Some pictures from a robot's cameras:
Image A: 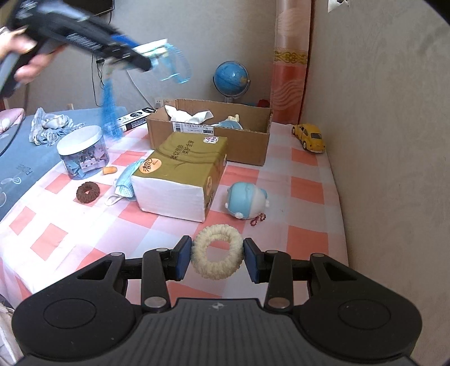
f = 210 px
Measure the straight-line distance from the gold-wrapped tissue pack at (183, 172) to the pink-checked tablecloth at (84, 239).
Straight line: 158 millimeters.
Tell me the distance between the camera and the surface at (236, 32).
It's roughly 982 millimeters from the lens.
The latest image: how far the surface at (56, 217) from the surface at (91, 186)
That's roughly 82 millimeters.
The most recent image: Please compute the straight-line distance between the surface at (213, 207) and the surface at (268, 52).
approx 1170 millimeters
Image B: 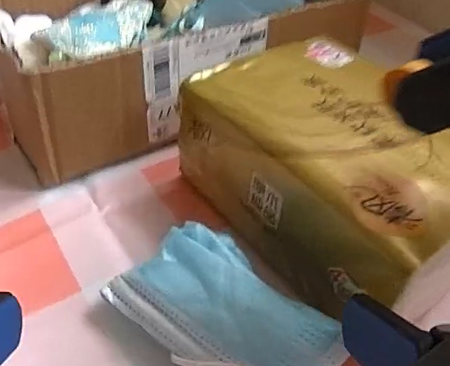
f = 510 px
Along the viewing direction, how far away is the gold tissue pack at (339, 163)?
Somewhere near 179 millimeters.
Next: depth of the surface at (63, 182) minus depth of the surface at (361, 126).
Approximately 53 millimeters.
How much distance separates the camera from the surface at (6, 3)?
It's 289 millimeters away.
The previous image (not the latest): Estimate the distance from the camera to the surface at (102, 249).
Around 221 millimeters.
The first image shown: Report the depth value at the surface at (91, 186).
About 297 millimeters from the camera.
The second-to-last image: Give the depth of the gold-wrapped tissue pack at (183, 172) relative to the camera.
240 millimeters from the camera.
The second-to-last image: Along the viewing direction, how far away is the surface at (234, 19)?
That's 927 millimeters.
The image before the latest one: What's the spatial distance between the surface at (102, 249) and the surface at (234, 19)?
Just about 1322 millimeters.
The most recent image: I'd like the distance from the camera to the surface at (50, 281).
It's about 205 millimeters away.
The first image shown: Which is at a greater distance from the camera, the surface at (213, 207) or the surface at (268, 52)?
The surface at (268, 52) is farther.
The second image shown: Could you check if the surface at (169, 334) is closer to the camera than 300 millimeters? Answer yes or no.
Yes.
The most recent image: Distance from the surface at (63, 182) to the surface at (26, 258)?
Looks like 50 millimeters.
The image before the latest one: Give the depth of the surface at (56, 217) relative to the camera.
It's 255 millimeters away.
